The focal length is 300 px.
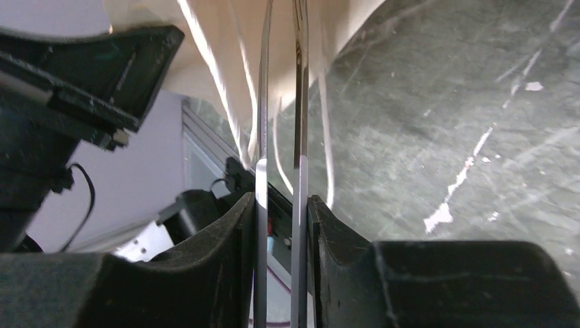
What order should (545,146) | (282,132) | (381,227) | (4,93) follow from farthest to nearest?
(282,132) → (381,227) → (545,146) → (4,93)

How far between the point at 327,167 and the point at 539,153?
208mm

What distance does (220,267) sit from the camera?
7.1 cm

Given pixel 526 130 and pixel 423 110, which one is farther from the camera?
pixel 423 110

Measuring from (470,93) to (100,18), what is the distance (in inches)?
20.68

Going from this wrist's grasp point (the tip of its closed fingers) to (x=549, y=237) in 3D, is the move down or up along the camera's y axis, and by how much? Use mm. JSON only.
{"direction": "down", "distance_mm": 36}

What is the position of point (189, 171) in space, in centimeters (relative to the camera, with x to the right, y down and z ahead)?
(-25.4, 2.2, 70.8)

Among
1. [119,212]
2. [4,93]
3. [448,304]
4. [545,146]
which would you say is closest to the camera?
[448,304]

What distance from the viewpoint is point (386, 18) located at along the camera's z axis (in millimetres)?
260

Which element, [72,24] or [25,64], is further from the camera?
[72,24]

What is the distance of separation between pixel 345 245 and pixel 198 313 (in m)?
0.040

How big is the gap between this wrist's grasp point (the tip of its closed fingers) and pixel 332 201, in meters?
0.233

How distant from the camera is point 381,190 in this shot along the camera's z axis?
0.313 meters

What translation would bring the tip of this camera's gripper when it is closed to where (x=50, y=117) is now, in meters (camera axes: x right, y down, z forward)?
(-0.136, -0.045, 0.020)

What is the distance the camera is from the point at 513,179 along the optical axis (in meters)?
0.221

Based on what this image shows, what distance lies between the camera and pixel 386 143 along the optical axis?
0.294 meters

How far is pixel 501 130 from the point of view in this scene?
0.716ft

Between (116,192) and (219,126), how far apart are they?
292mm

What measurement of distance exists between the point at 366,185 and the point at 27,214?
285 millimetres

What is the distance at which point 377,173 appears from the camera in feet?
1.021

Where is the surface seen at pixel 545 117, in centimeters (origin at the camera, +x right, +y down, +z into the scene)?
(16.8, -3.1, 19.7)

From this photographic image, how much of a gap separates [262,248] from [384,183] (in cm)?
20.8

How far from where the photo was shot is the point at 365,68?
0.948 ft

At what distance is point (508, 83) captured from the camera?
0.207m

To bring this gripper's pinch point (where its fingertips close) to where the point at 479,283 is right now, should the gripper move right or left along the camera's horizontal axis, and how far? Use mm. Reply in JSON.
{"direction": "right", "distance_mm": 25}

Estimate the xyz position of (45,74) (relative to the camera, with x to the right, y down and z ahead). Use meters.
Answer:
(-0.144, -0.051, 0.169)

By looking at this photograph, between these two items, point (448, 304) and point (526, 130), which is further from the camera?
point (526, 130)
